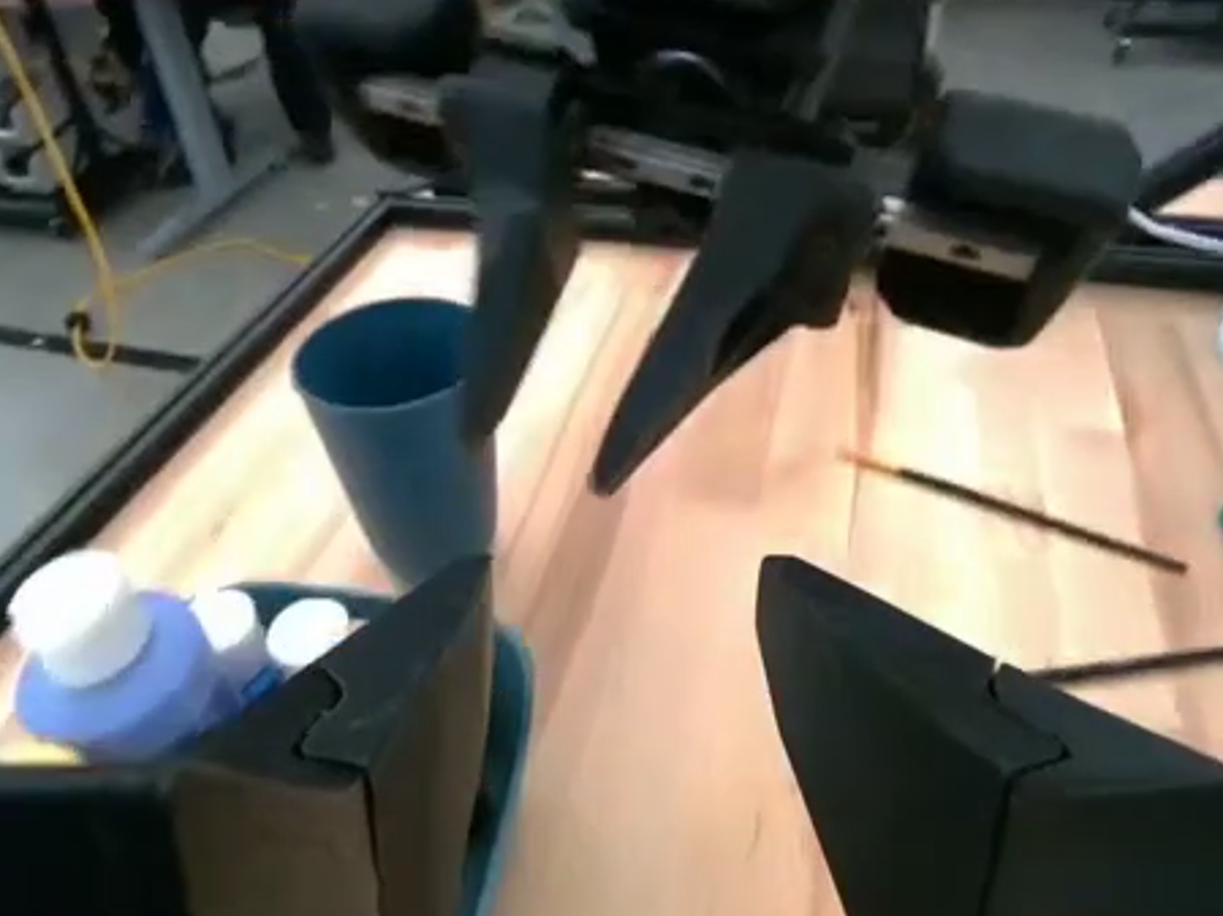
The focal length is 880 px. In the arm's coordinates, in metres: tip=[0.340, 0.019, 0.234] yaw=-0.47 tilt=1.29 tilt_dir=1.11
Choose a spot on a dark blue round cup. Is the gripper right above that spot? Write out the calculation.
Dark blue round cup: pixel (400, 447)
Going straight down, the gripper lands: below the picture
Gap right in the picture ≈ -0.076 m
Gap up in the picture ≈ 0.206 m
Picture right, in the arm's axes = (cos(yaw), sin(yaw)) = (cos(-0.47), sin(-0.47)) = (0.892, -0.453)
Picture up, in the arm's axes = (-sin(yaw), cos(yaw)) = (0.453, 0.892)
Move = gap right · picture right + gap up · picture up = -0.076 · (0.892, -0.453) + 0.206 · (0.453, 0.892) = (0.026, 0.218) m
New position = tip + move = (0.340, 0.019) + (0.026, 0.218) = (0.366, 0.237) m
Distance to move = √(0.026² + 0.218²) = 0.220 m
Lined up (within 0.02 m)? 0.220 ≥ 0.02, so no
